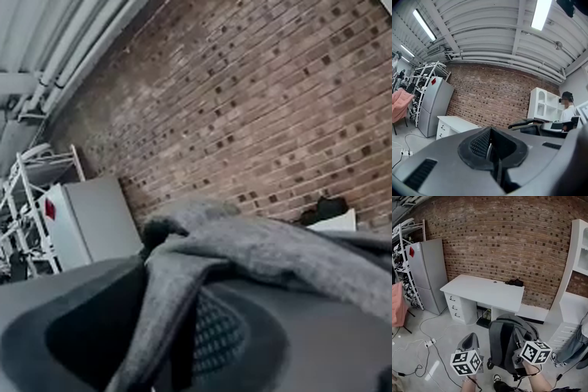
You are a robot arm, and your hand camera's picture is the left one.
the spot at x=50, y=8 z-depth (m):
1.23
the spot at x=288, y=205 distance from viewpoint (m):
1.29
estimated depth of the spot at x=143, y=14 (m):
1.36
